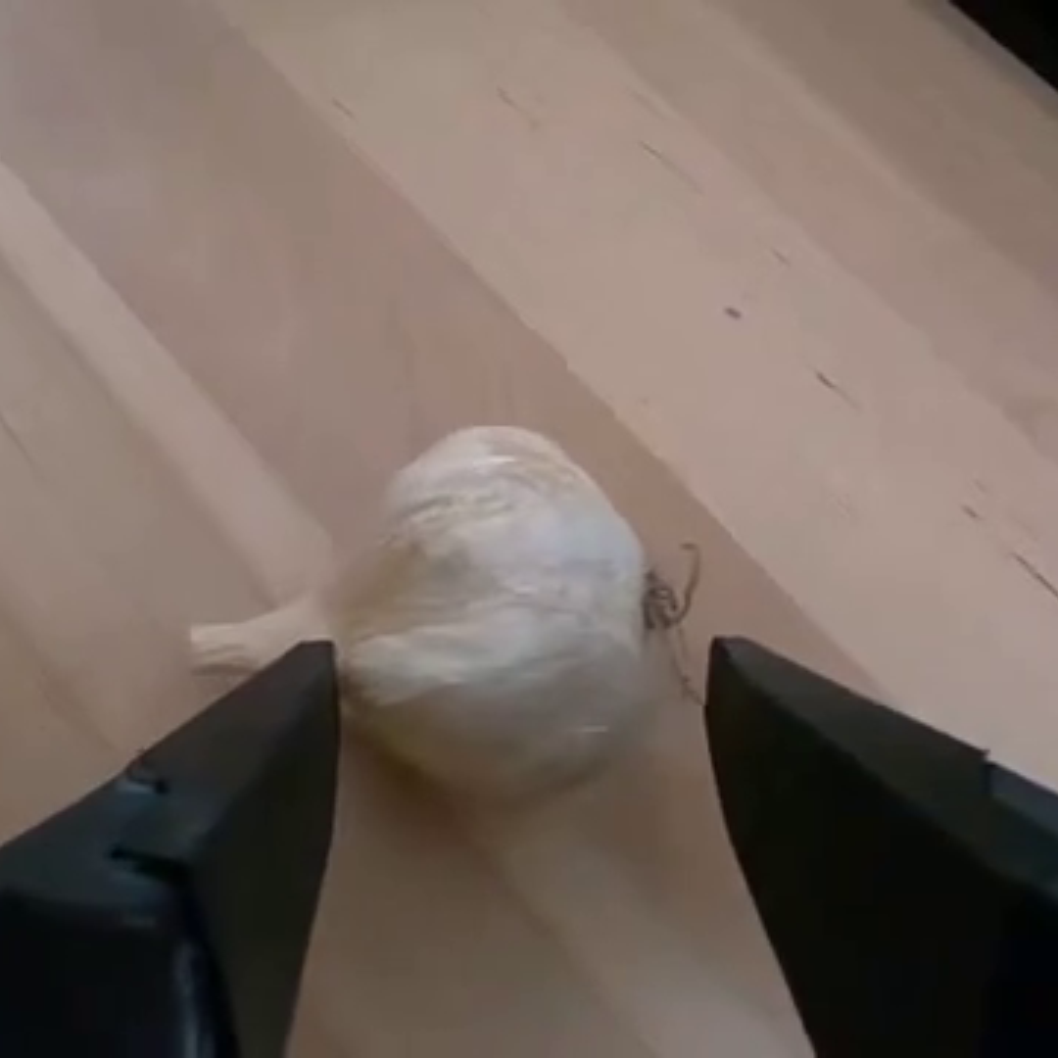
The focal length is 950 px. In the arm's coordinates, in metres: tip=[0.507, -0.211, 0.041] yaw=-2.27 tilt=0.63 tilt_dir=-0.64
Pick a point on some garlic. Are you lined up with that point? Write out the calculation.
Garlic: pixel (501, 612)
Where the gripper would land, going straight down: (514, 701)
Error right in the picture ≈ -0.001 m
Error up in the picture ≈ 0.011 m
Picture right, in the arm's axes = (cos(yaw), sin(yaw)) = (cos(-2.27), sin(-2.27)) = (-0.644, -0.765)
Picture up, in the arm's axes = (-sin(yaw), cos(yaw)) = (0.765, -0.644)
Move = error right · picture right + error up · picture up = -0.001 · (-0.644, -0.765) + 0.011 · (0.765, -0.644) = (0.009, -0.006) m
New position = tip + move = (0.507, -0.211) + (0.009, -0.006) = (0.516, -0.217) m
Distance to move = √(0.009² + (-0.006)²) = 0.011 m
Lined up (within 0.02 m)? 0.011 < 0.02, so yes
